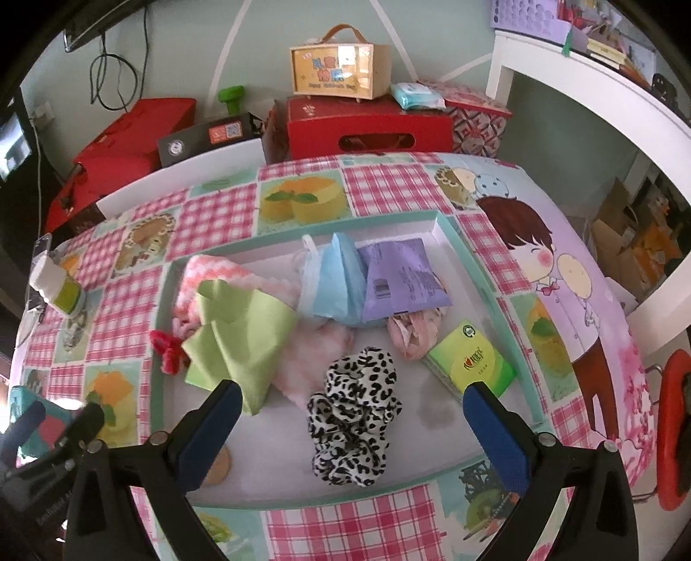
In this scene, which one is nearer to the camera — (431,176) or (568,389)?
(568,389)

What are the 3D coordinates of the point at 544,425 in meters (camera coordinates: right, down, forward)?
(0.162, 0.101, 0.161)

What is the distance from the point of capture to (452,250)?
243 mm

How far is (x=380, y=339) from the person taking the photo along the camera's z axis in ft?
0.682

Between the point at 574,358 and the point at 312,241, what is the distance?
0.908ft

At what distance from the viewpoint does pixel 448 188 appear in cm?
31.9

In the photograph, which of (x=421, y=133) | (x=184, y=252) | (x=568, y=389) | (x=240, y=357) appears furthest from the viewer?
(x=421, y=133)

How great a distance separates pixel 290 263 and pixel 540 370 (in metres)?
0.255

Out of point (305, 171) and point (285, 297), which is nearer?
point (285, 297)

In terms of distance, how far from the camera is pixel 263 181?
33.1 cm

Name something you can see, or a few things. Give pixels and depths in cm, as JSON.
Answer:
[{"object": "shallow tray", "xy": [445, 229], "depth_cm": 24.8}, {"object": "leopard-print scrunchie", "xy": [352, 419], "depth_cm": 14.9}]

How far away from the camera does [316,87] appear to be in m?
0.427

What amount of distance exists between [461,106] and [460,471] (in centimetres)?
62.0

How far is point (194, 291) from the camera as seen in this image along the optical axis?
19.8cm

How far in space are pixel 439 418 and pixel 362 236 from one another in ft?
0.596

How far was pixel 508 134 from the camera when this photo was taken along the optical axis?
65.2 centimetres

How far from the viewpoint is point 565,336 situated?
0.642 feet

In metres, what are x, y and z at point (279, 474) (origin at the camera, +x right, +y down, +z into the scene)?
(-0.050, 0.120, 0.155)
